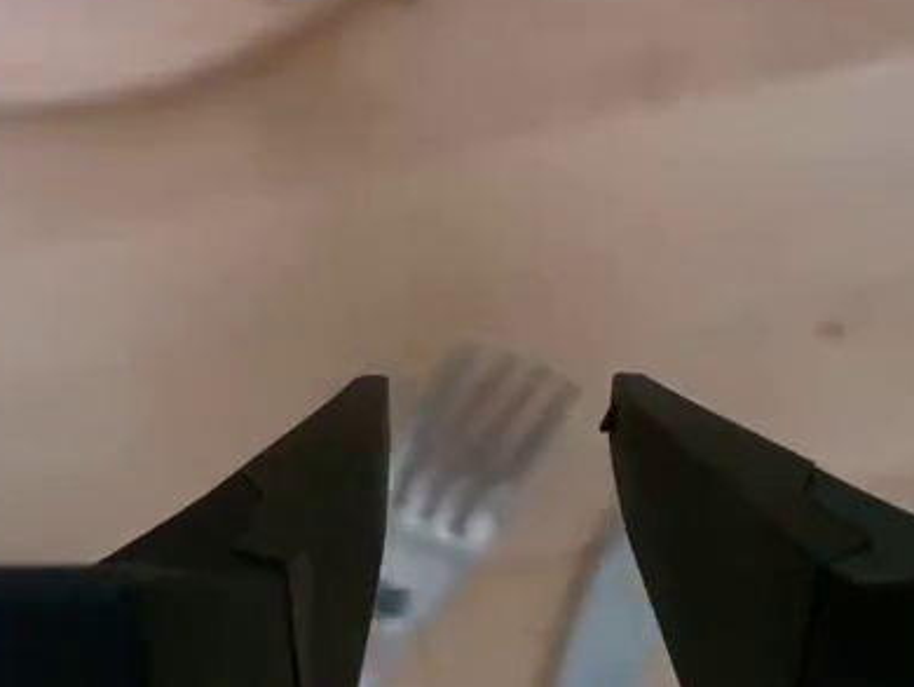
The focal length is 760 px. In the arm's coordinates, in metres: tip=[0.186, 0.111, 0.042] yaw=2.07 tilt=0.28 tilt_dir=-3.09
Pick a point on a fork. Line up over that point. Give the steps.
Fork: pixel (460, 467)
Where the gripper would land: (441, 348)
Offset right in the picture ≈ 0.004 m
Offset up in the picture ≈ -0.027 m
Picture right, in the arm's axes = (cos(yaw), sin(yaw)) = (cos(2.07), sin(2.07)) = (-0.479, 0.878)
Picture up, in the arm's axes = (-sin(yaw), cos(yaw)) = (-0.878, -0.479)
Move = offset right * picture right + offset up * picture up = 0.004 * (-0.479, 0.878) + (-0.027) * (-0.878, -0.479) = (0.022, 0.016) m
Target = tip + move = (0.186, 0.111) + (0.022, 0.016) = (0.208, 0.127) m
Length of the move = sqrt(0.022^2 + 0.016^2) = 0.027 m
Lined up before the move (within 0.02 m)? 0.027 >= 0.02, so no
